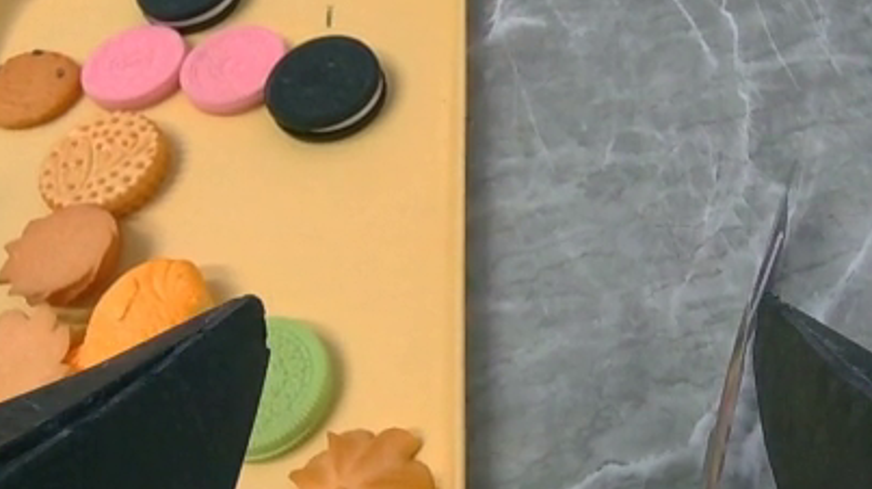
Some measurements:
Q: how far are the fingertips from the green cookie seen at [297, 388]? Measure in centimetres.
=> 13.1
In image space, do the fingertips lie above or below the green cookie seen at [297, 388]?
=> above
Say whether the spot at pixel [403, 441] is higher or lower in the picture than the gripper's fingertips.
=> lower
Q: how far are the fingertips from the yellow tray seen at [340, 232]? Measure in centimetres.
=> 16.1
